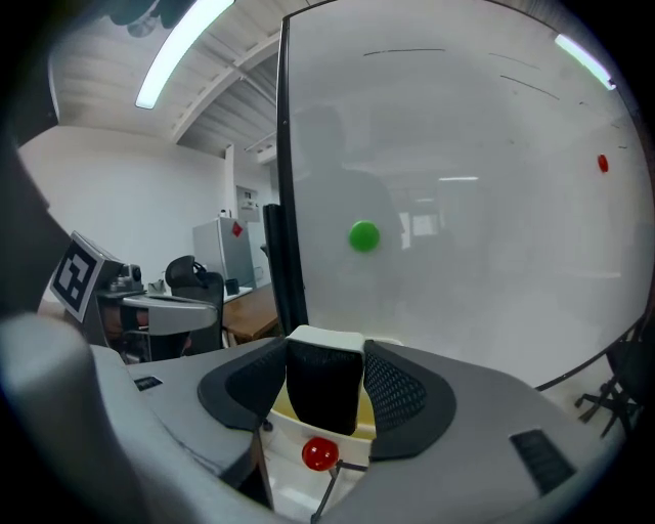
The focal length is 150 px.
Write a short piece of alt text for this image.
A fisheye view past a robot gripper toward a whiteboard in a bright workspace.
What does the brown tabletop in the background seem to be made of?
It looks like wood or a wood-effect material.
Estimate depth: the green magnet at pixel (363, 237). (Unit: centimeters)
~17 cm.
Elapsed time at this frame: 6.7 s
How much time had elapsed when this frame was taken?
The elapsed time was 6.7 seconds.
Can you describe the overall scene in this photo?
This is a wide-angle view of an indoor workspace, with a large whiteboard filling much of the frame and grey gripper parts in the foreground. Behind the board's left edge are a white wall, a dark chair, a brown table and a grey cabinet. Bright strip lights show along the ceiling.
